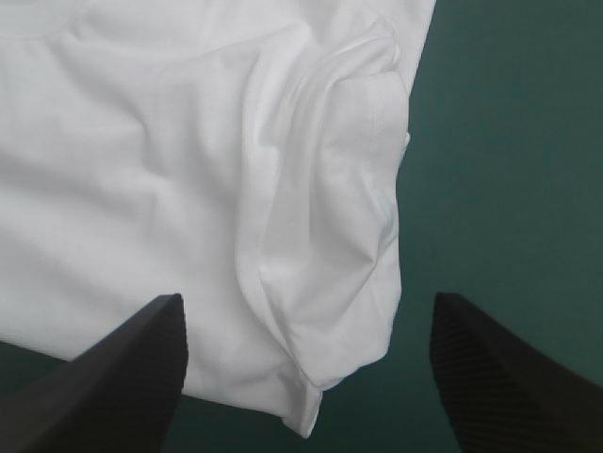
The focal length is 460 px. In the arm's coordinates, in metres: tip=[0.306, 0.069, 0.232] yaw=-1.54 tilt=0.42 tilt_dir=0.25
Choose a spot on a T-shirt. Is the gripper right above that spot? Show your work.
T-shirt: pixel (203, 150)
Going straight down, the gripper lands at: (326, 271)
Offset right in the image ≈ -0.073 m
Offset up in the image ≈ 0.069 m
Image right, in the arm's axes = (cos(yaw), sin(yaw)) = (cos(-1.54), sin(-1.54)) = (0.031, -1.000)
Image up, in the arm's axes = (-sin(yaw), cos(yaw)) = (1.000, 0.031)
Move = offset right · image right + offset up · image up = -0.073 · (0.031, -1.000) + 0.069 · (1.000, 0.031) = (0.067, 0.075) m
New position = tip + move = (0.306, 0.069) + (0.067, 0.075) = (0.373, 0.144) m
Distance to move = √(0.067² + 0.075²) = 0.101 m
Lined up (within 0.02 m)? 0.101 ≥ 0.02, so no
